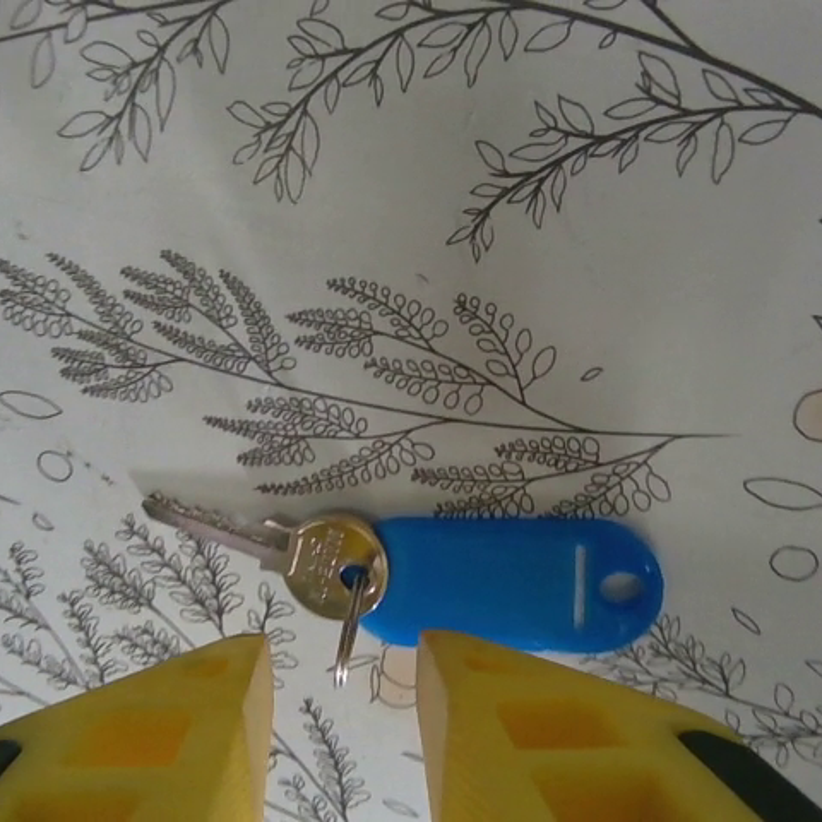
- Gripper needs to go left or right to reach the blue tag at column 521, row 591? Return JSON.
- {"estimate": "right"}
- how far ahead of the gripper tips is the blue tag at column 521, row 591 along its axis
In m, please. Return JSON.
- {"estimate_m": 0.012}
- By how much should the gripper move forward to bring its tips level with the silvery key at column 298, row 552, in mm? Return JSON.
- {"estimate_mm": 19}
